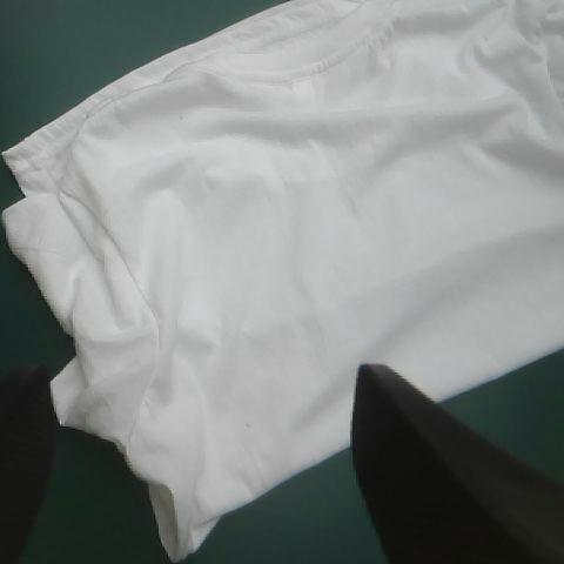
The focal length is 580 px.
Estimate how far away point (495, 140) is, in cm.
42.3
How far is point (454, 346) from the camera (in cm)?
38.5
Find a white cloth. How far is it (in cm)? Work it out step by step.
Location: (333, 187)
Edges: (219, 33), (408, 377)
Apparent size = sqrt((408 - 219)**2 + (377 - 33)**2) = 393 px
Real size ~ 27.6 cm
Depth = focal length * real size / apparent size = 580 * 27.6 / 393 = 40.7 cm
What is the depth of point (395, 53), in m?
0.44
